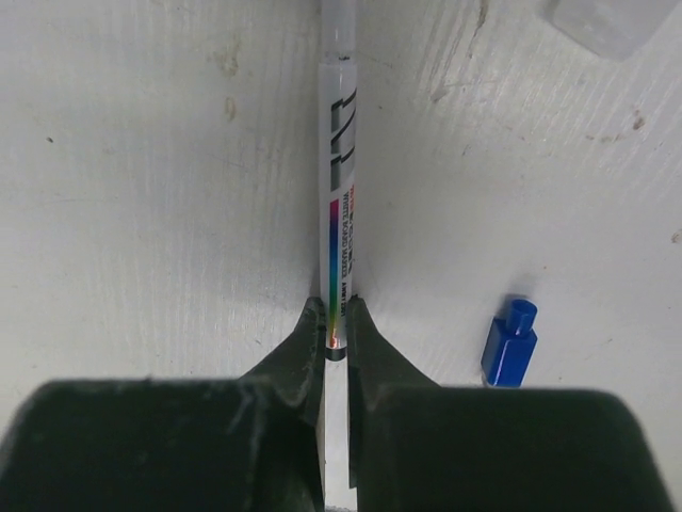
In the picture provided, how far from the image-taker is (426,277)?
0.144m

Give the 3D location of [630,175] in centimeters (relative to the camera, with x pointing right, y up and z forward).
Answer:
(8.6, 2.5, 12.2)

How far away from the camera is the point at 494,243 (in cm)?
13.6

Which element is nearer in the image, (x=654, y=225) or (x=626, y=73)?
(x=626, y=73)

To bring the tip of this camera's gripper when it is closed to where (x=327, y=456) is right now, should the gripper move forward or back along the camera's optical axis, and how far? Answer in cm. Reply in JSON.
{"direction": "forward", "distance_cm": 4.9}

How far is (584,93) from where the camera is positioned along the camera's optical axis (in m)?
0.112

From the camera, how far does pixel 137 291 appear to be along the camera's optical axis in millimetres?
153

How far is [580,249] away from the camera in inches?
5.33

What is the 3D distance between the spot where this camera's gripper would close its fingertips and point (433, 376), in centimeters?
5.1

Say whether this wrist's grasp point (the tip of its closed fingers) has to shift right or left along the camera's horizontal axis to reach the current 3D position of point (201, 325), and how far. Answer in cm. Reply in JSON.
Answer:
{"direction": "left", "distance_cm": 5.3}

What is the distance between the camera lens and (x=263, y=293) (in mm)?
151

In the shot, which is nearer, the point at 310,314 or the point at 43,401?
the point at 43,401

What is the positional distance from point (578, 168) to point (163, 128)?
123 mm

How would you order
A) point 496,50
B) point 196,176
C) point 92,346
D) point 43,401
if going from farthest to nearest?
point 92,346 → point 196,176 → point 496,50 → point 43,401

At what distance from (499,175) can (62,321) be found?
170 millimetres

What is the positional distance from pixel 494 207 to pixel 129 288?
132 mm

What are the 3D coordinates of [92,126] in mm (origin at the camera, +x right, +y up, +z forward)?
(-75, 40, 123)

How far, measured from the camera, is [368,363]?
3.46 inches

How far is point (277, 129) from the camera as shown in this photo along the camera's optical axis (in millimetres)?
121

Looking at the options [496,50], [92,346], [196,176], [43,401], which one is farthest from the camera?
[92,346]

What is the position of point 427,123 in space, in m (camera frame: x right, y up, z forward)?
(0.024, 0.039, 0.118)

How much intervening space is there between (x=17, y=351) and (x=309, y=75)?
16.6cm

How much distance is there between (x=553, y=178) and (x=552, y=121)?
17 millimetres

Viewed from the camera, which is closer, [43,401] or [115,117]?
[43,401]

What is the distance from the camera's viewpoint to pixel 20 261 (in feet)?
0.489

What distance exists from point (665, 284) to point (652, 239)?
20mm

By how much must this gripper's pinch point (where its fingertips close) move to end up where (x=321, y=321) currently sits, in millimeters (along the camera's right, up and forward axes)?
(-5, 0, -30)
